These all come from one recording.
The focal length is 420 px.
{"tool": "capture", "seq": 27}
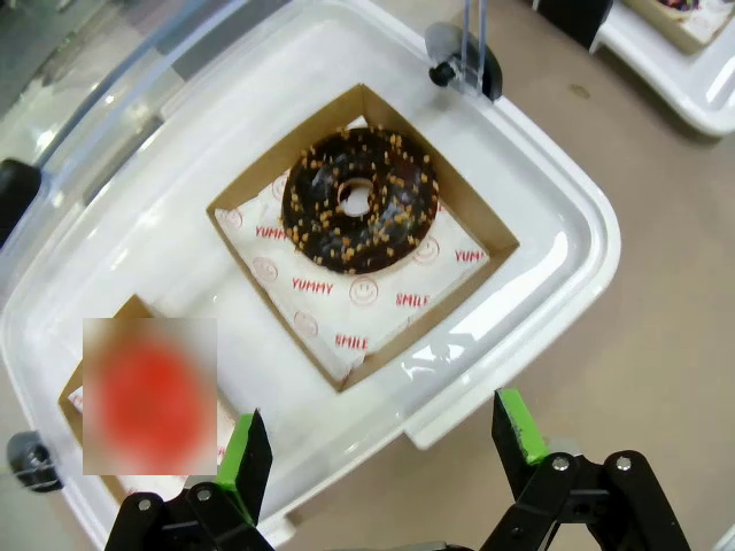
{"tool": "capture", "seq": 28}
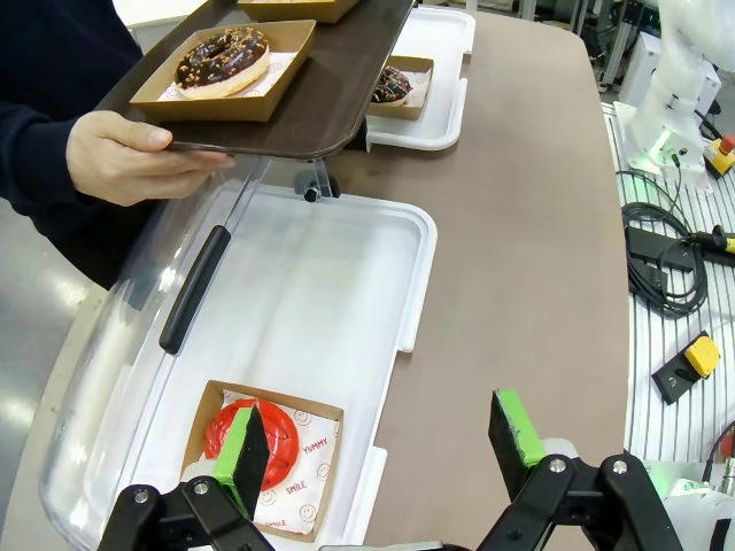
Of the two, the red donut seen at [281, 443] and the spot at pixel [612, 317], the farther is the spot at pixel [612, 317].
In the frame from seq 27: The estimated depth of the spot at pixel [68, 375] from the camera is 28.5 cm.
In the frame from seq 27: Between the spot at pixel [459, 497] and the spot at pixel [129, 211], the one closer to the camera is the spot at pixel [459, 497].
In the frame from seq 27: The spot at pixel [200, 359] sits 25.2 cm from the camera.
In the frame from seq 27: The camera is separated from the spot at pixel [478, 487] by 23.4 cm.
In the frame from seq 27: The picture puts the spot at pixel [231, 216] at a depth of 26.7 cm.
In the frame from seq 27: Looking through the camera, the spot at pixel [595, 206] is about 21.7 cm away.
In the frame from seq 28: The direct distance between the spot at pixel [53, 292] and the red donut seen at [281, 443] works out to 179.0 cm.
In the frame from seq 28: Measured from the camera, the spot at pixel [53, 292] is 152.1 cm away.
